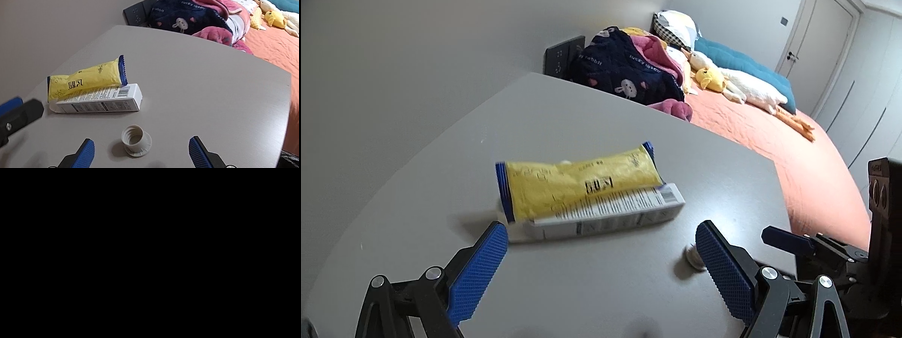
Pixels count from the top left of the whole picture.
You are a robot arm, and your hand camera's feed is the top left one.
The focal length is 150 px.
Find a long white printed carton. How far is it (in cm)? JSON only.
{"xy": [101, 101], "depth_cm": 19.4}
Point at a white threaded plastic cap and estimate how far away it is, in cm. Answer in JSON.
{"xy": [136, 140], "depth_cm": 15.8}
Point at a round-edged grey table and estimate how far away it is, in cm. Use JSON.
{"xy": [189, 83], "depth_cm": 20.5}
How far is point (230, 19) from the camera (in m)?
0.458
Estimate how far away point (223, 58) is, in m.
0.219
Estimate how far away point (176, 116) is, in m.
0.178
